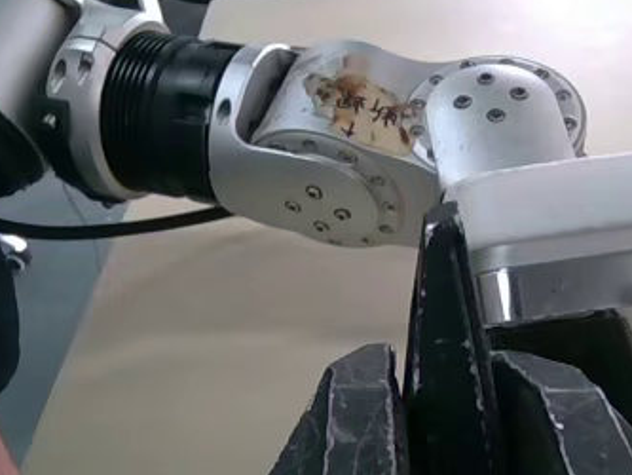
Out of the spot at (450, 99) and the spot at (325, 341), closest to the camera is the spot at (450, 99).
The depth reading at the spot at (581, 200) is 126 mm.
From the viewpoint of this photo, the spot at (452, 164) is 199 mm away.
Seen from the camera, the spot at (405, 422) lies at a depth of 76 mm.
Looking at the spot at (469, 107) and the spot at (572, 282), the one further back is the spot at (469, 107).
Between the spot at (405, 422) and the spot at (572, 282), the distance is 61 mm.
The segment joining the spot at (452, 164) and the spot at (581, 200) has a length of 75 mm.
